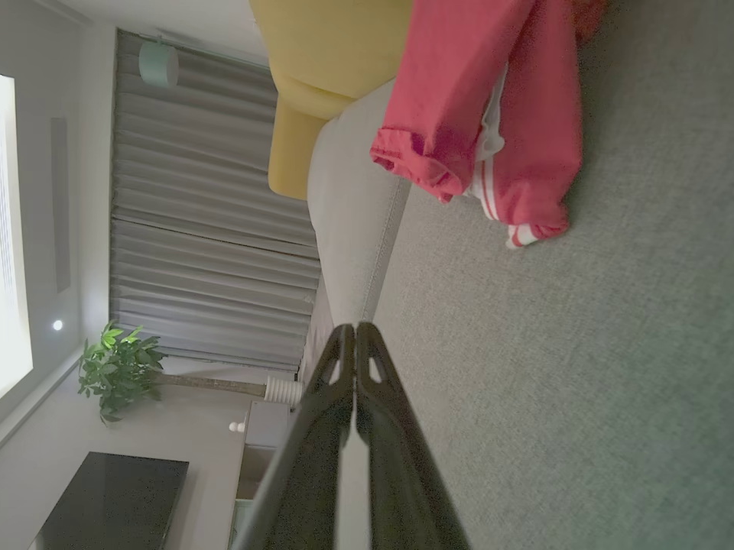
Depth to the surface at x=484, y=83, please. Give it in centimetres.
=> 16.1 cm
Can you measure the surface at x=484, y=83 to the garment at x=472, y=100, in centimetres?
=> 0.7 cm
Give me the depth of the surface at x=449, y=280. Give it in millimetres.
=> 256 mm
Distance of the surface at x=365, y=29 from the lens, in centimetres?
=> 62.7 cm
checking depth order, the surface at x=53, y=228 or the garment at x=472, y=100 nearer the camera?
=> the garment at x=472, y=100
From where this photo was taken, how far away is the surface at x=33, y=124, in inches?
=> 103.5 in
